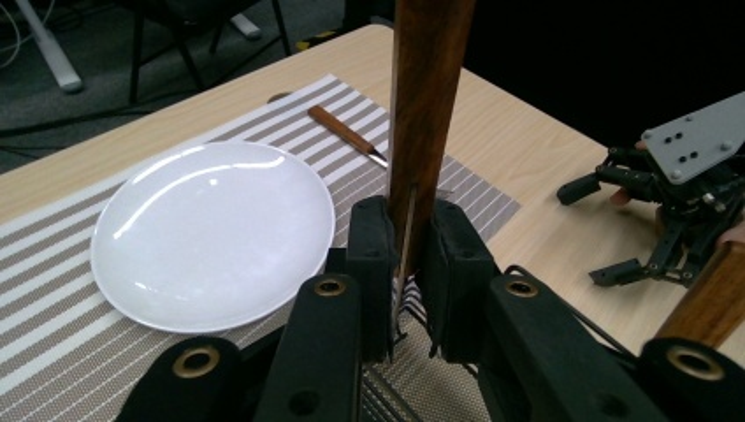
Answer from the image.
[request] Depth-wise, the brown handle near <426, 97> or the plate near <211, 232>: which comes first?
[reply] The brown handle
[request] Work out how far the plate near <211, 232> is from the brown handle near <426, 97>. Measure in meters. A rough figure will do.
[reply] 0.31 m
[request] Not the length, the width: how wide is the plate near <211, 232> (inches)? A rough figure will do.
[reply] 8 in
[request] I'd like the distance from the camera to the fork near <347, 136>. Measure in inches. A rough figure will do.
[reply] 17 in
